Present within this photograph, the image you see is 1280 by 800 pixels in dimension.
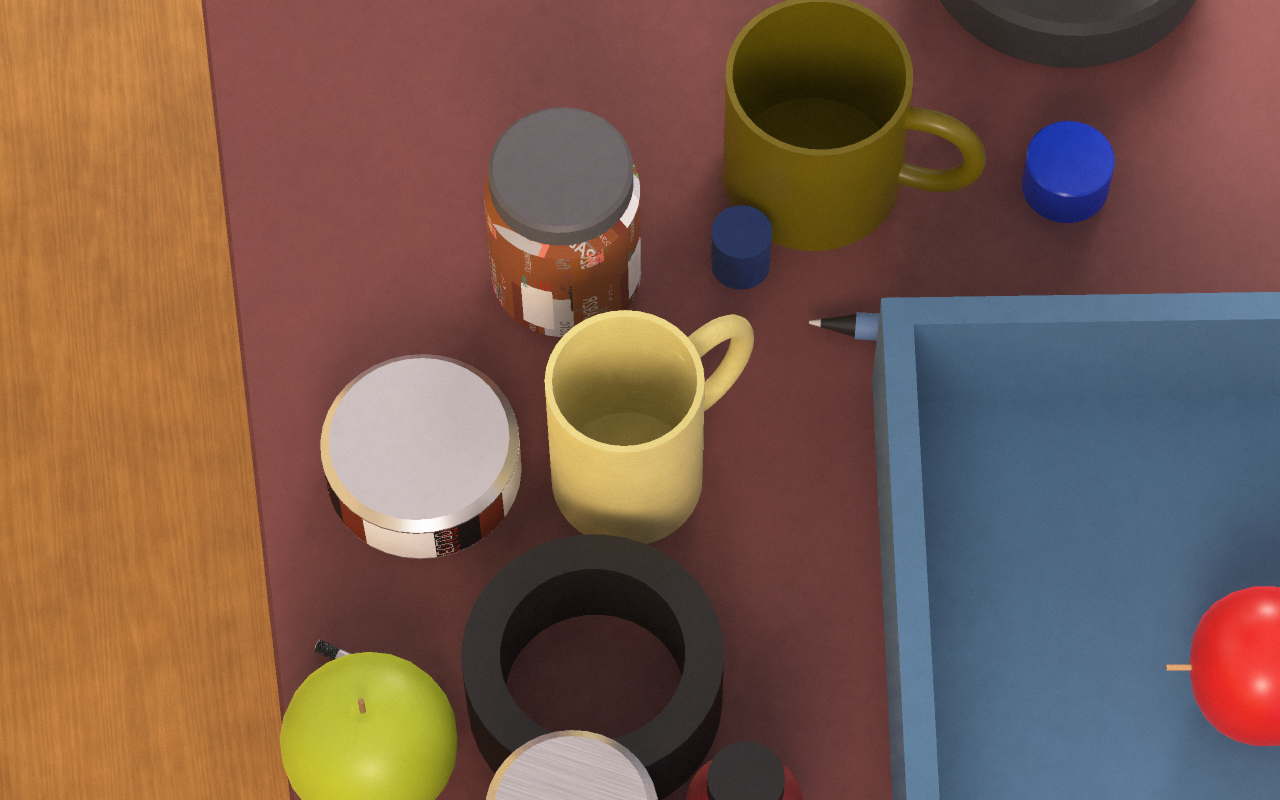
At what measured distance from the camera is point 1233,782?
4.748 ft

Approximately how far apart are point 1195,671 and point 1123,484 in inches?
4.41

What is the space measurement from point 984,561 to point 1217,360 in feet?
0.434

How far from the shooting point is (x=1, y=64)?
2489 mm

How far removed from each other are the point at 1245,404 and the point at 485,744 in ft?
1.209

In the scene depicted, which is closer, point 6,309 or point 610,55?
point 610,55

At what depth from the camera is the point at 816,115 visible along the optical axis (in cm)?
159.3

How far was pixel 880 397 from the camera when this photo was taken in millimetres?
1485

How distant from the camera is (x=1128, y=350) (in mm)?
1488

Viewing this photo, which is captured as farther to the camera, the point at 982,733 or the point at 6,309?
the point at 6,309

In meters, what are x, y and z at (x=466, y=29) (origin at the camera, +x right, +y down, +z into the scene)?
(-0.081, -0.172, 1.620)

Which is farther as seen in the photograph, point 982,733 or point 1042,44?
point 1042,44

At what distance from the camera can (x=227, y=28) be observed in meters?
1.622

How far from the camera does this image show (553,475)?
1489mm

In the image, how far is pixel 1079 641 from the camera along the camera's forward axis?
1476 mm

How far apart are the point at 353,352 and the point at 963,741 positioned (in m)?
0.321

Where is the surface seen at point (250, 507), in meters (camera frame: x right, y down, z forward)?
(-0.260, 0.072, 2.330)

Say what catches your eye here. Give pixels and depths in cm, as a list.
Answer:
- cylinder (741, 247): 153.4 cm
